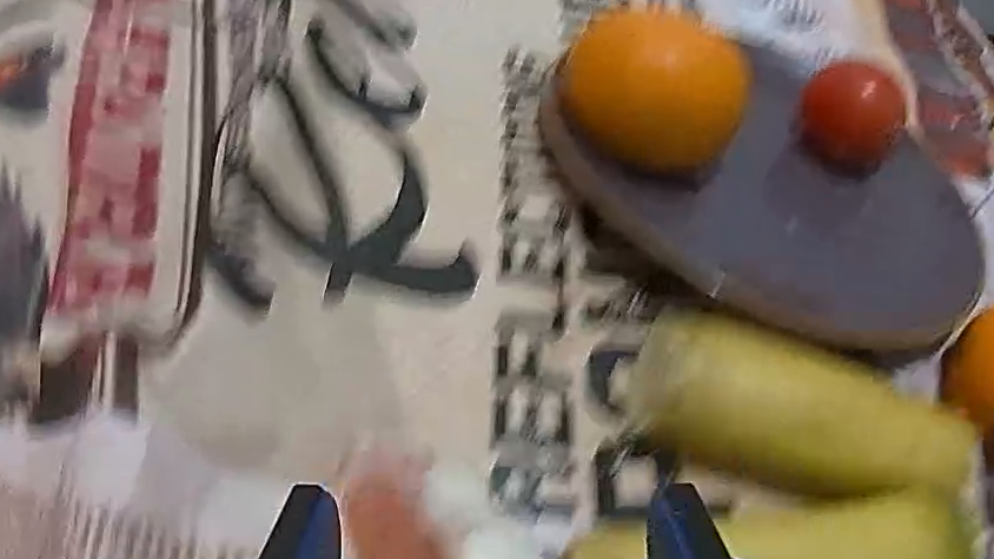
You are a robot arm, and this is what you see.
Prompt: Which would the camera see as farther away: the orange at (656,86) or the red round fruit at (852,112)?
Response: the red round fruit

Prompt: Judging by the image, how wide do you think the orange at (656,86) is?
Response: about 6.5 cm

Prompt: Length of the straight line joining the orange at (656,86) and the red round fruit at (852,112)?
Response: about 10.5 cm

